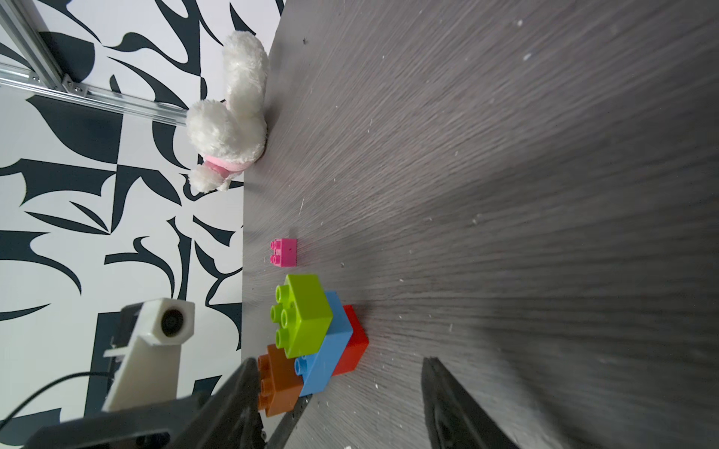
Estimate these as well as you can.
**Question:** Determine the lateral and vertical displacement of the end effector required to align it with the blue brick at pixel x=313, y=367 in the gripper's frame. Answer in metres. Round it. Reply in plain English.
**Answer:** The alignment correction needed for the blue brick at pixel x=313, y=367 in the tool frame is 0.02 m left and 0.05 m down.

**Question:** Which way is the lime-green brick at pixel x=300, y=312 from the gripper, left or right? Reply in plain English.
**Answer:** For alignment with the lime-green brick at pixel x=300, y=312, the direction of travel is left.

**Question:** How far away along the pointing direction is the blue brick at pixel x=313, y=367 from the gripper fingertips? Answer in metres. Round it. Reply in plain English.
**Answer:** The gripper's remaining advance to be level with the blue brick at pixel x=313, y=367 is 0.04 m.

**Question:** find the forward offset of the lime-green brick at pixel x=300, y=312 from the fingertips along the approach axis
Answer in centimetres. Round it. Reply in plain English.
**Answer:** The along-axis distance from the fingertips to the lime-green brick at pixel x=300, y=312 works out to 3 cm.

